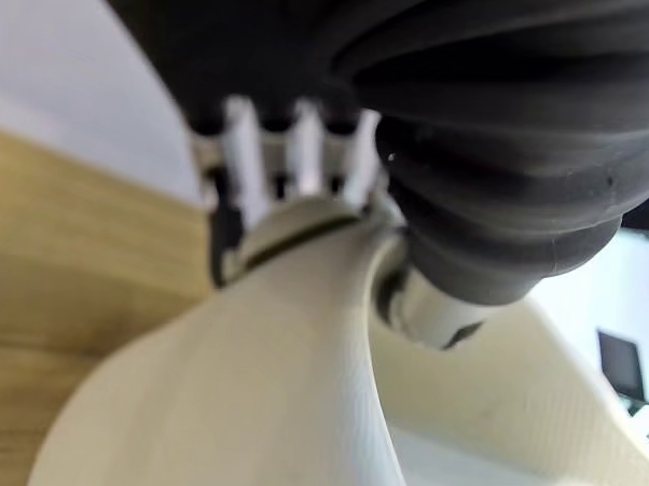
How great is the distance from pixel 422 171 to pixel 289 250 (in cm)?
5.1

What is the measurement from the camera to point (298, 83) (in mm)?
92

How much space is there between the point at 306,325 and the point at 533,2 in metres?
0.07

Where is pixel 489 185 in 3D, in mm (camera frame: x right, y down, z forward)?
(33, -11, 68)

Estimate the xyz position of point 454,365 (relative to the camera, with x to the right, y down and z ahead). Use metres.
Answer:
(0.057, 0.054, 0.146)

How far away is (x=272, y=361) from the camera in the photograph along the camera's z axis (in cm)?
8.1

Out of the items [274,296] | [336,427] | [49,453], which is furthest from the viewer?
[49,453]

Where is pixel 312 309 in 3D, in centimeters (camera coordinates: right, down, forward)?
(-0.3, 1.7, 8.3)

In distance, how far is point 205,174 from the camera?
12.7cm

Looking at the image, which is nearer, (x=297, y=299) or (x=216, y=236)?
(x=297, y=299)

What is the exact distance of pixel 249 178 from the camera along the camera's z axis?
13.2cm

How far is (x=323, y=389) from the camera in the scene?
0.07m

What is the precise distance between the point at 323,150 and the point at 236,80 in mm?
44

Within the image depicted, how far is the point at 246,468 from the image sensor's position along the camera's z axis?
3.13 inches

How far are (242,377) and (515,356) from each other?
0.10 meters

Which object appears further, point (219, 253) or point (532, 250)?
point (219, 253)

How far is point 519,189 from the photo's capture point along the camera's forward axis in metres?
0.07

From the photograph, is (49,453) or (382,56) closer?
(382,56)

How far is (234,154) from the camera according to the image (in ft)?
0.41

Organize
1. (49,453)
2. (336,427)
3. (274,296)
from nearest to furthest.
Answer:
(336,427) < (274,296) < (49,453)

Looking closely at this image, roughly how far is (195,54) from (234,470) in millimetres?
103

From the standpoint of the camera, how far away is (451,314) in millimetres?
102
